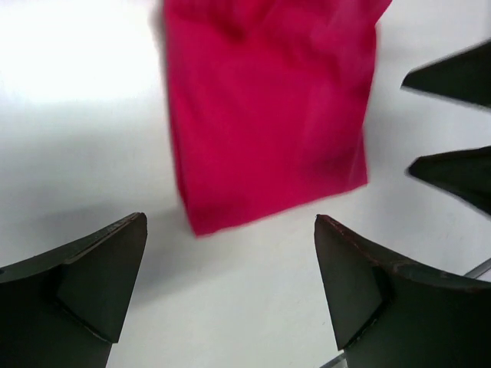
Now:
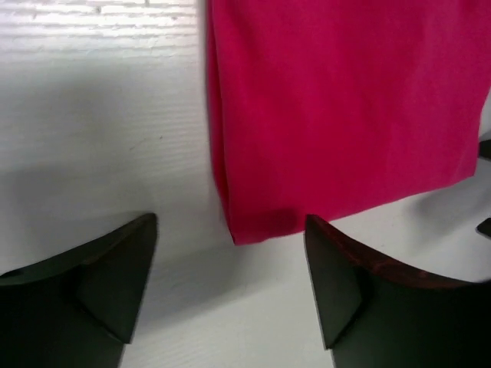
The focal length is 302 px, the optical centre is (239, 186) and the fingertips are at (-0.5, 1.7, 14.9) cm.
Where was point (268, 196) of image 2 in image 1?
[214, 200]
